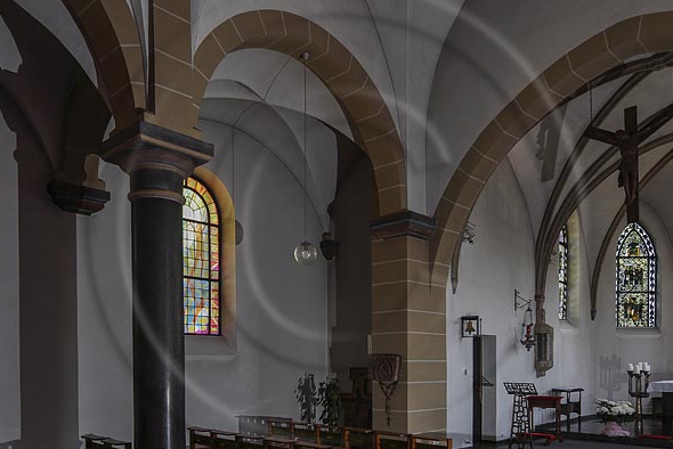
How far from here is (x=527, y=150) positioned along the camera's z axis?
512 inches

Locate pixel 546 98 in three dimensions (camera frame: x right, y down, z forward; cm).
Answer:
(257, -154, 840)

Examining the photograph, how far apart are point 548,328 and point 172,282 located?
32.1 ft

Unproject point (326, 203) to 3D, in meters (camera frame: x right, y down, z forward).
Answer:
(-0.18, -0.38, 12.44)

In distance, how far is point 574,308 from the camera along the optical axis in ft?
51.4

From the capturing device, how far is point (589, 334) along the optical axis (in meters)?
15.9

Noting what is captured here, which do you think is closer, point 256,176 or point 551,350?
point 256,176

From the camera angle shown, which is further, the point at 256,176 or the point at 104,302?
the point at 256,176

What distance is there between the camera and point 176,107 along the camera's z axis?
585 centimetres

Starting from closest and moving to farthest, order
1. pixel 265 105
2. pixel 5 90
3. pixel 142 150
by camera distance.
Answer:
pixel 142 150 < pixel 5 90 < pixel 265 105

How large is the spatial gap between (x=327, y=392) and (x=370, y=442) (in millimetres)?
3773

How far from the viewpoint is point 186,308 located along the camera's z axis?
34.7 ft

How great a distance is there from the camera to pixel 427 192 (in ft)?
30.9

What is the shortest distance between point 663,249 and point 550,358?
5.02 meters

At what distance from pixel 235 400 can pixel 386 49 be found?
19.3 feet

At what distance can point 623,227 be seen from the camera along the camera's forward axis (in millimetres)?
16347

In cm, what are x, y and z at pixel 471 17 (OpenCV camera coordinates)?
(173, -265, 879)

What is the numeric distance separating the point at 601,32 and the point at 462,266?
495 cm

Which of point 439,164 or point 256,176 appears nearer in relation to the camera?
point 439,164

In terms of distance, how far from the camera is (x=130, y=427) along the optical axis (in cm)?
920

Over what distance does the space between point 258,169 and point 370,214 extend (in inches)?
81.6

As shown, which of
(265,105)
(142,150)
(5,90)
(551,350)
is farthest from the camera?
(551,350)

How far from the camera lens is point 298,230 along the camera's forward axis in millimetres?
12333
